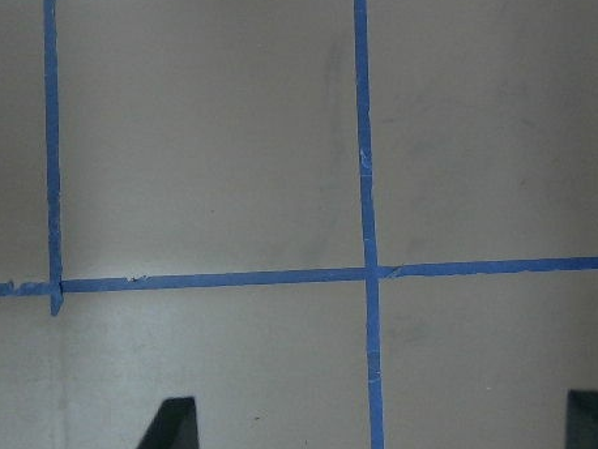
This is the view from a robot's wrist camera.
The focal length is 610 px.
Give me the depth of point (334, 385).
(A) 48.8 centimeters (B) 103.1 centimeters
A
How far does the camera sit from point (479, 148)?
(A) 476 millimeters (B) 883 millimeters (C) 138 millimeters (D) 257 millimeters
A
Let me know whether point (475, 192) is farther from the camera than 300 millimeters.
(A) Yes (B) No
A
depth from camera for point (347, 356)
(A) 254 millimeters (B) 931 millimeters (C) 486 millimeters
C
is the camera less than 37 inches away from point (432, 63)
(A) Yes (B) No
A
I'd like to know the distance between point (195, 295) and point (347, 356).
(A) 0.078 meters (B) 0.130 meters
B
